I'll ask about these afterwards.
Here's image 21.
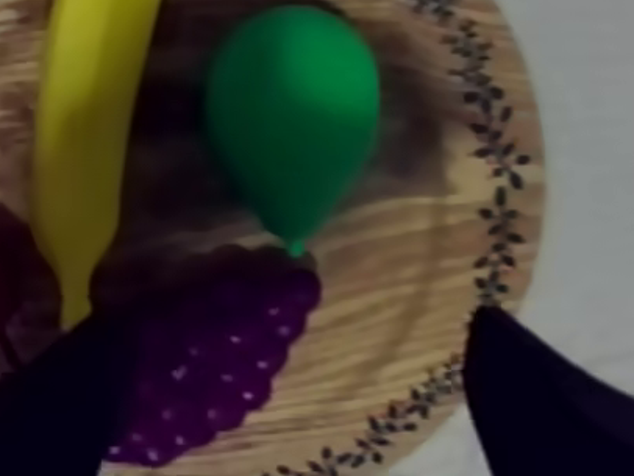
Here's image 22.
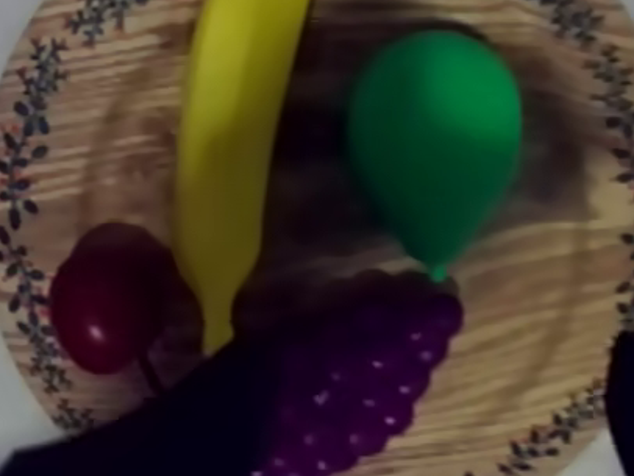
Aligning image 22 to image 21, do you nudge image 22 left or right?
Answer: left
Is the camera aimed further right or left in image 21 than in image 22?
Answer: right
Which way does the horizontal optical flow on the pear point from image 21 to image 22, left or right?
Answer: right
